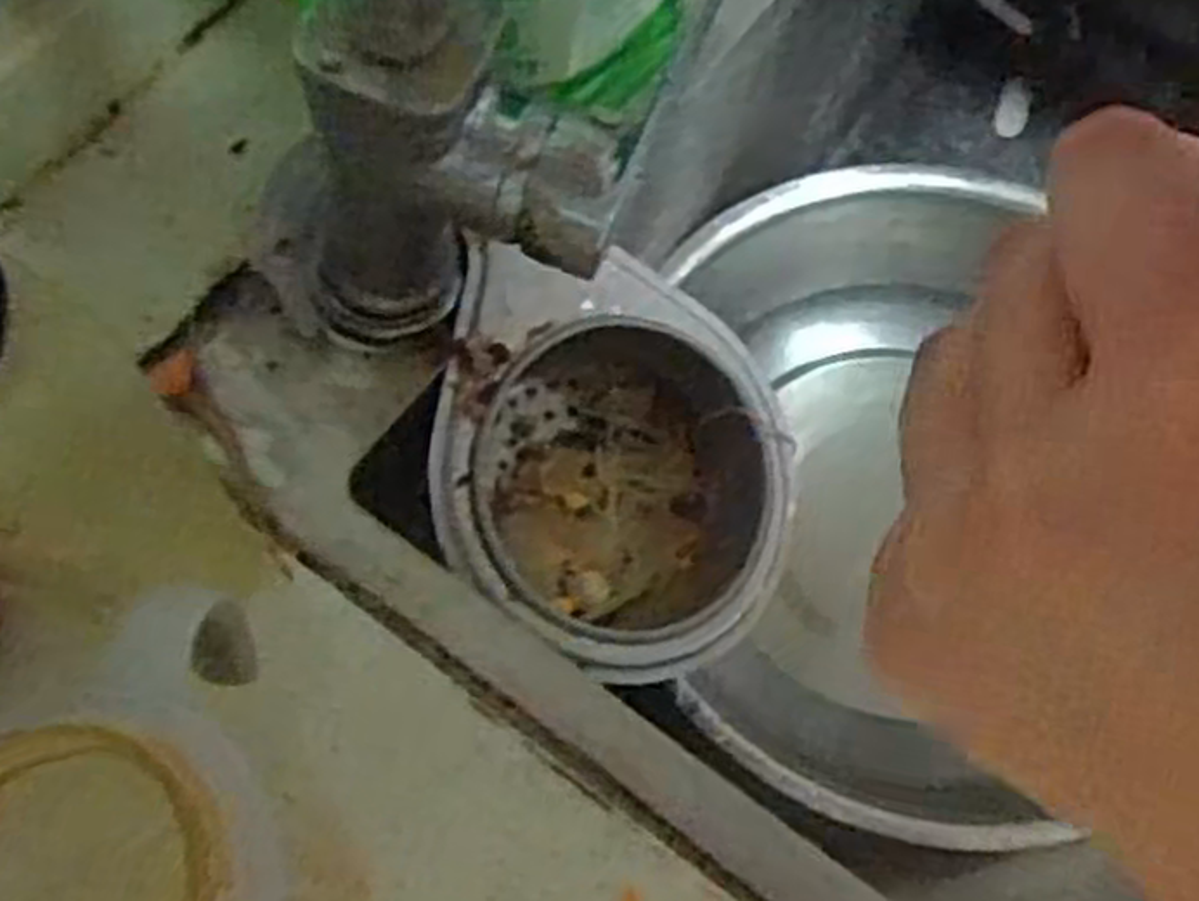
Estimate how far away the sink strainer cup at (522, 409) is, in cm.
45.0
